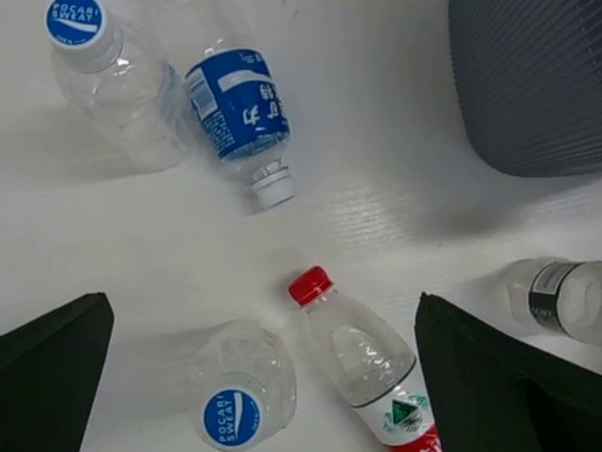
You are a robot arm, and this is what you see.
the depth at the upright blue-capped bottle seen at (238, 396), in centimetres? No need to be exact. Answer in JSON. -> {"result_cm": 23}
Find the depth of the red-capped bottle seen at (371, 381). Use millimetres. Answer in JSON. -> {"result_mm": 387}
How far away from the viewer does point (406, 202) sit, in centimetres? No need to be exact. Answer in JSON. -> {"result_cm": 45}
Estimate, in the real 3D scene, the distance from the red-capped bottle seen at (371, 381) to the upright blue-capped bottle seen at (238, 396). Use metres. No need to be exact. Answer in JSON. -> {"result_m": 0.18}
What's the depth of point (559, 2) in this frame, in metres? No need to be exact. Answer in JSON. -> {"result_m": 0.28}
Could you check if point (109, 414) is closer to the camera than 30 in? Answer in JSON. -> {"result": true}
